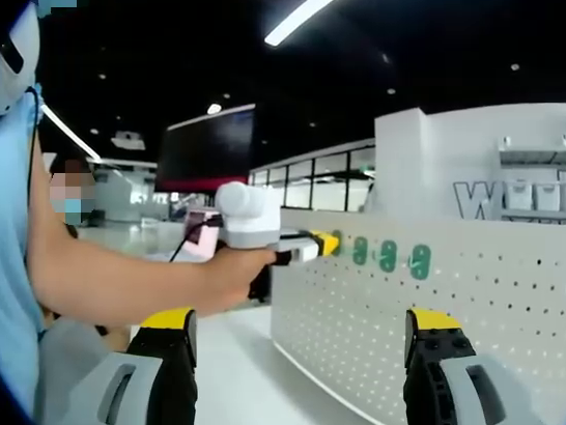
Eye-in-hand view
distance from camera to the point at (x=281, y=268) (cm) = 51.0
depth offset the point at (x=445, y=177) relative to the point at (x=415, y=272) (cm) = 185.7
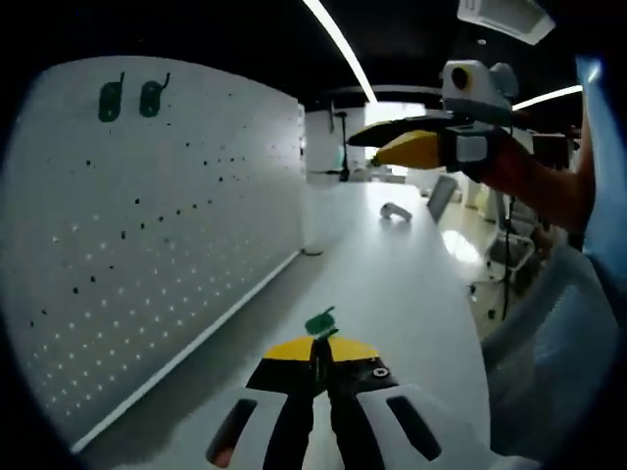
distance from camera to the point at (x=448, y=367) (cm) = 18.1
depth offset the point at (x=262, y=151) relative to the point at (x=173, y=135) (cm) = 15.7
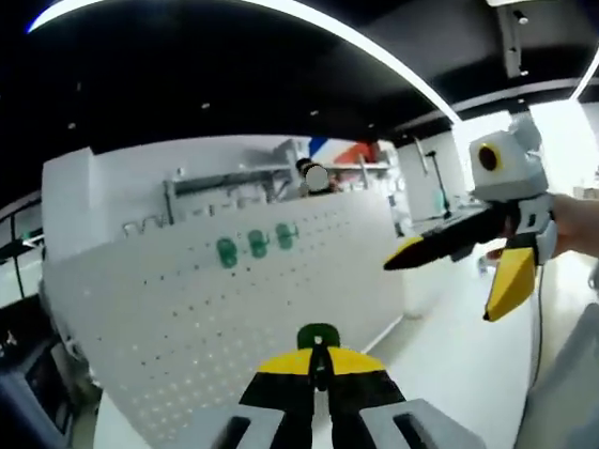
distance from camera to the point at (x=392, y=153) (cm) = 469.3
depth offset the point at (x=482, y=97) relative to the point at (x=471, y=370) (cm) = 263.9
